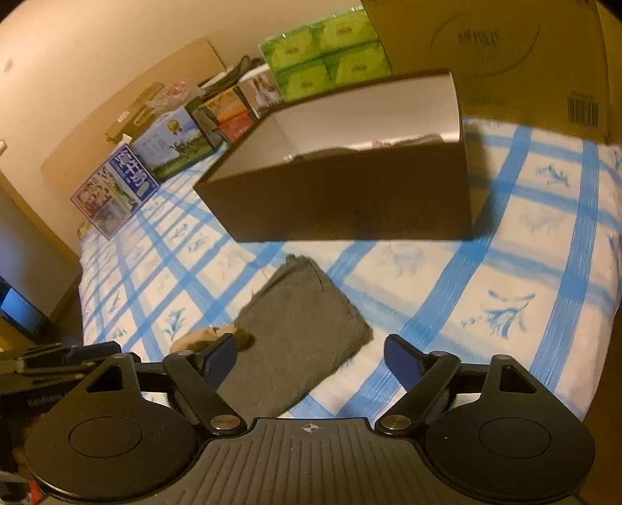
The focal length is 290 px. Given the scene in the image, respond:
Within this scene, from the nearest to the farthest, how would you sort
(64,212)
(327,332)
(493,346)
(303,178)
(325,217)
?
(493,346), (327,332), (303,178), (325,217), (64,212)

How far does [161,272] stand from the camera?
509 millimetres

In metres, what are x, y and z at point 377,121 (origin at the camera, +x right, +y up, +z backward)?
(0.115, 0.249, -0.443)

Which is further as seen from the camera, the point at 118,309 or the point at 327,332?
the point at 118,309

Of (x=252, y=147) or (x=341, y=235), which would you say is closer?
(x=341, y=235)

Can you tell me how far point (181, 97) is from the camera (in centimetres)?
116.1

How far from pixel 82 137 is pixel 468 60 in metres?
1.835

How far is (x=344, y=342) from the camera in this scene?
25.3cm

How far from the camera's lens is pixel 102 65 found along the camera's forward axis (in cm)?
109.2

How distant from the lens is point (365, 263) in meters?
0.316

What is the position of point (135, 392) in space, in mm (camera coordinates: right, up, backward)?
(-46, -33, -61)

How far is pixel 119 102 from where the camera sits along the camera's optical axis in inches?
49.04

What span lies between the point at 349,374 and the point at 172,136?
0.942 metres

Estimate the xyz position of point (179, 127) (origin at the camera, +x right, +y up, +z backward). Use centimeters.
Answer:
(-43.1, 45.9, -81.1)

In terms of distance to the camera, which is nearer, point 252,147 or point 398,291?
point 398,291

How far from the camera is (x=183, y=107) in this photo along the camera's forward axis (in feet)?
2.490

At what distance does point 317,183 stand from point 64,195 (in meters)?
1.771

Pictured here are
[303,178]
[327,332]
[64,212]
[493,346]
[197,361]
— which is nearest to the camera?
[197,361]

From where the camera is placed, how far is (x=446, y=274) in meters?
0.262

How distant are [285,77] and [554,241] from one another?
0.613 m

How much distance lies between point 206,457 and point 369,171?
9.99 inches

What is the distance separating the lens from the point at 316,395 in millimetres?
242

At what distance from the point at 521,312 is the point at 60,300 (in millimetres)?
3458
